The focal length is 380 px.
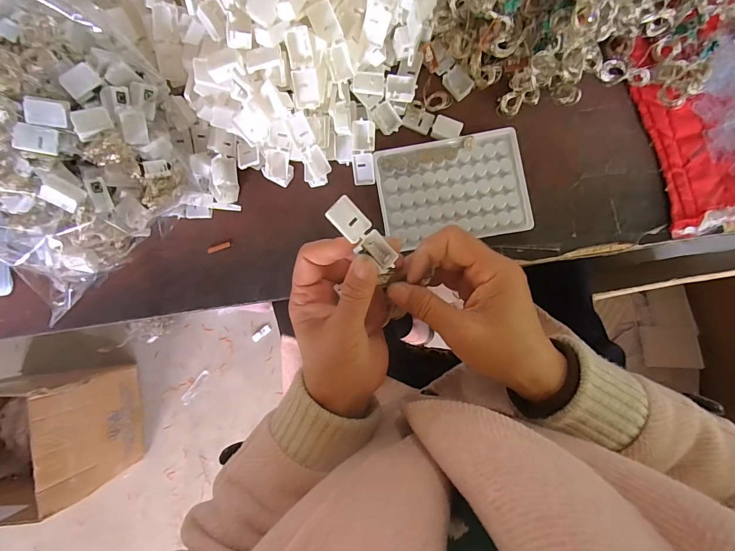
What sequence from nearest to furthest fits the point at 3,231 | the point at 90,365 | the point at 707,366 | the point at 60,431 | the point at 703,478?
1. the point at 703,478
2. the point at 3,231
3. the point at 60,431
4. the point at 707,366
5. the point at 90,365

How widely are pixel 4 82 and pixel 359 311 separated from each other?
0.295 metres

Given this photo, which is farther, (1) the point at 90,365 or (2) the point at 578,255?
(1) the point at 90,365

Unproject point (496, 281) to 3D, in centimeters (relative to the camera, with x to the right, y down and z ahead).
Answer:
(8.2, 0.4, 23.9)

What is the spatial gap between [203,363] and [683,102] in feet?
3.733

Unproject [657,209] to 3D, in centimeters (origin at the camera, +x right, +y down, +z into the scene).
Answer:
(25.8, -5.9, 33.7)

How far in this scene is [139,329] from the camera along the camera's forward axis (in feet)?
3.480

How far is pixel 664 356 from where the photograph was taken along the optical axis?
36.26 inches

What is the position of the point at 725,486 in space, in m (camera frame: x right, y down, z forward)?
(0.225, 0.133, 0.239)

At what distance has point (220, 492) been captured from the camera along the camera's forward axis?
0.304 metres

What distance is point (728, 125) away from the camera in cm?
32.9

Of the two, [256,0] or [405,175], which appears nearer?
[256,0]

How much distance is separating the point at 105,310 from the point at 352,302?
27.1 cm

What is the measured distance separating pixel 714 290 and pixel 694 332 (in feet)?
0.354

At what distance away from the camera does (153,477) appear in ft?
3.549

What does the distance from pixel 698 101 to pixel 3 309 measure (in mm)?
675

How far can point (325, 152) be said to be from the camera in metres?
0.340

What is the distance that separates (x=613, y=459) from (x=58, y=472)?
3.507 ft

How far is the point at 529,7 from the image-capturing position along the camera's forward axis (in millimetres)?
314

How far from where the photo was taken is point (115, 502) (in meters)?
1.080

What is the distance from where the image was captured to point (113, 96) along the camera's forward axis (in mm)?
296

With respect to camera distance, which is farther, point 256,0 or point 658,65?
point 658,65

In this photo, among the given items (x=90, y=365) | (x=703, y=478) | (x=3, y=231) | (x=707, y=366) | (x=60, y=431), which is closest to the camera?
(x=703, y=478)
